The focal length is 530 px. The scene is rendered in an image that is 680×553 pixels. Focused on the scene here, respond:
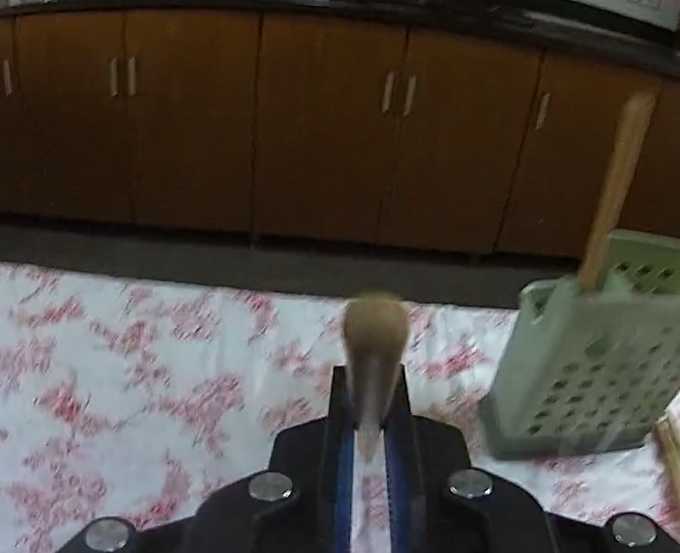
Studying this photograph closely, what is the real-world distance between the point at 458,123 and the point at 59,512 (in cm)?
131.7

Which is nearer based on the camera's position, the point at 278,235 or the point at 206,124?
the point at 206,124

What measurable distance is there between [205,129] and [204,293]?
105.5 centimetres

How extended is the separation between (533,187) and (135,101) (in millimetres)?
1151

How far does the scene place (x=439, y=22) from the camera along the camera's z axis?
119.8 cm

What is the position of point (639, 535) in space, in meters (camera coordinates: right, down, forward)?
(0.043, 0.038, 0.061)

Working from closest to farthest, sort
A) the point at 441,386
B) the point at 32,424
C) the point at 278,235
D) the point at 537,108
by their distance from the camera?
the point at 32,424, the point at 441,386, the point at 537,108, the point at 278,235

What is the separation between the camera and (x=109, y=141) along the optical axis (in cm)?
137.8

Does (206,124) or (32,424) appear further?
(206,124)

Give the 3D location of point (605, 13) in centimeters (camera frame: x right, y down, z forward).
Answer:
(97.4, -96.7, 160.5)

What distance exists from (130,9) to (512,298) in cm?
133.0

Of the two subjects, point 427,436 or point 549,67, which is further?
point 549,67

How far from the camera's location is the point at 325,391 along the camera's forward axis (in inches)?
13.94

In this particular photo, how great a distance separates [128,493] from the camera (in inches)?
10.56

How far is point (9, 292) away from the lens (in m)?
0.391

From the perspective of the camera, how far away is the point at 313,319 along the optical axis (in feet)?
1.357

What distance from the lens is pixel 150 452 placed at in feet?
0.967

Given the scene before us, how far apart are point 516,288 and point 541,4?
40.24 inches

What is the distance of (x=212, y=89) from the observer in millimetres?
1298

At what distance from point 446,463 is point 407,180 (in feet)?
4.632

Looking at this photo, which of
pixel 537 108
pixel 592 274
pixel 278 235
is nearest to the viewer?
pixel 592 274

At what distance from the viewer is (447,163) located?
1422 mm

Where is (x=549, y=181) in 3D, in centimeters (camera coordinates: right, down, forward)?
(61.0, -27.5, 144.7)
